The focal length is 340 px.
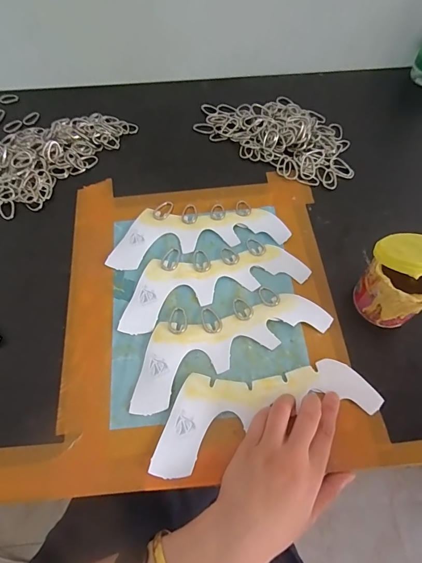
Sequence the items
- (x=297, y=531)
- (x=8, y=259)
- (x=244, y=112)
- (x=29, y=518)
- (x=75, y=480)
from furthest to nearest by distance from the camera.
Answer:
(x=29, y=518), (x=244, y=112), (x=8, y=259), (x=75, y=480), (x=297, y=531)

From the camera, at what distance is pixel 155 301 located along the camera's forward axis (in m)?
0.388

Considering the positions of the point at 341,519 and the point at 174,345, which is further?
the point at 341,519

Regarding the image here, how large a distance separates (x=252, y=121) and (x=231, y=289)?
28.3 cm

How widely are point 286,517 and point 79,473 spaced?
184 mm

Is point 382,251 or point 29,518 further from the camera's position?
point 29,518

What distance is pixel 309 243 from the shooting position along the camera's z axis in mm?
423

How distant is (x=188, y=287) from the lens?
398 mm

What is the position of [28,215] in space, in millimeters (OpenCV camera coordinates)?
(-240, -86, 454)

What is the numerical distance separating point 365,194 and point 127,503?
1.686 ft

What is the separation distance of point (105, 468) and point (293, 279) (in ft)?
0.896

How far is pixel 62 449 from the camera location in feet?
1.056

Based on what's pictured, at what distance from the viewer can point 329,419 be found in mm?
316

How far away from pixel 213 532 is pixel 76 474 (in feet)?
0.436

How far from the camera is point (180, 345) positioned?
14.19 inches

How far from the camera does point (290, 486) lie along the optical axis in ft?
0.899

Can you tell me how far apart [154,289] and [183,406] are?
133 mm

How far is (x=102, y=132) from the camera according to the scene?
0.509m

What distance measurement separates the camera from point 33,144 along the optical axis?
0.485 m

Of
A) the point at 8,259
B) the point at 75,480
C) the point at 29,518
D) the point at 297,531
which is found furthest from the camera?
the point at 29,518

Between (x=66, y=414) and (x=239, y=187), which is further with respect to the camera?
(x=239, y=187)

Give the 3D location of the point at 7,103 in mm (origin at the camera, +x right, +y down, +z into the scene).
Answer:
(-331, -290, 561)

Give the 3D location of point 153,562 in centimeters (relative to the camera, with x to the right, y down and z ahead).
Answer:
(-4.5, 21.8, 26.8)
